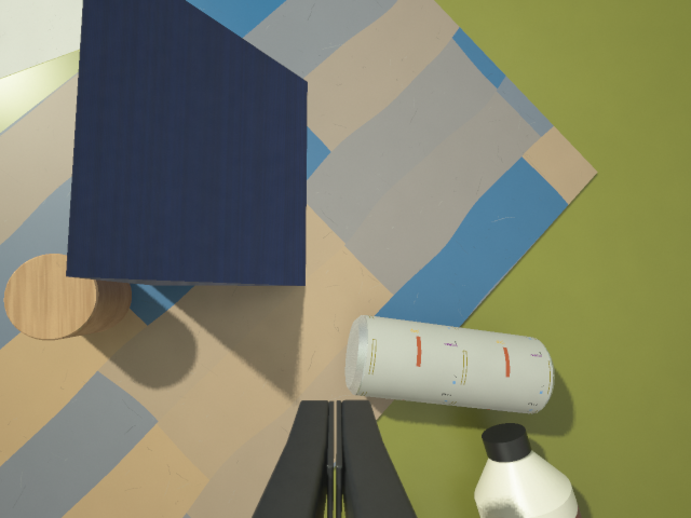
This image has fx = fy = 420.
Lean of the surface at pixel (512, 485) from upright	41°
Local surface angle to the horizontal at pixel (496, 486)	70°
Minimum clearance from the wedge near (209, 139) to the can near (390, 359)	4 cm
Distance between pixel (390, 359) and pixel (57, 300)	19 cm
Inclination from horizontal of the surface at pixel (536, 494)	37°
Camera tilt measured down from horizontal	80°
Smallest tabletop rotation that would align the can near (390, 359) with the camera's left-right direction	8°
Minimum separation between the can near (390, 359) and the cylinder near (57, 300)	15 cm
